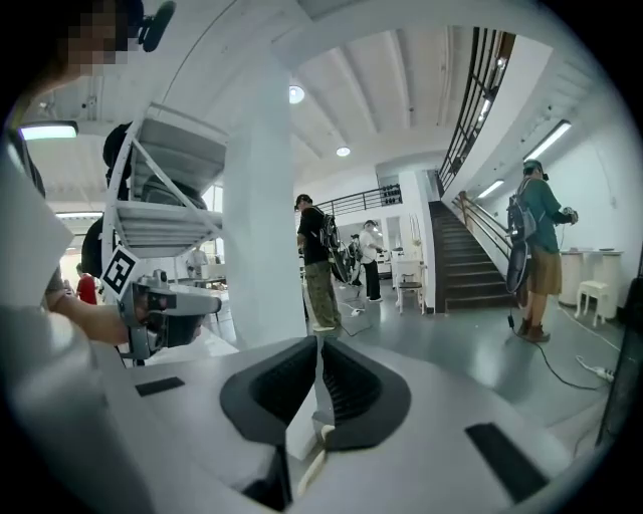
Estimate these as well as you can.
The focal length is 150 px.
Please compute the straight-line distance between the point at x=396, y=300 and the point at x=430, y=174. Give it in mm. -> 7046
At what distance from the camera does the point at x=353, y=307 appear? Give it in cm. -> 268.8
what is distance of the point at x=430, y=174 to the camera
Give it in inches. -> 238.0
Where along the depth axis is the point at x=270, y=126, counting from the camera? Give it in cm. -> 56.3
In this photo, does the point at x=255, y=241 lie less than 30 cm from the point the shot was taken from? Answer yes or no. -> No.
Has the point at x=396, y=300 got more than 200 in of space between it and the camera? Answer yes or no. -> No.
